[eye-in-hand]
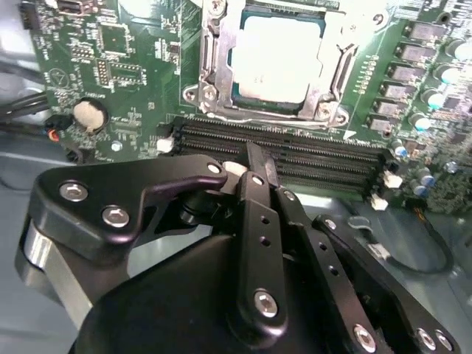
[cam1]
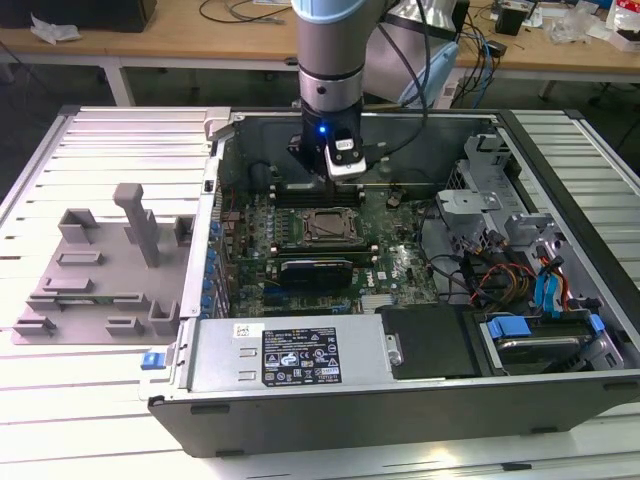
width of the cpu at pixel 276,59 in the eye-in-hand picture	48mm
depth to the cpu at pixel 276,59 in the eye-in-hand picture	157mm
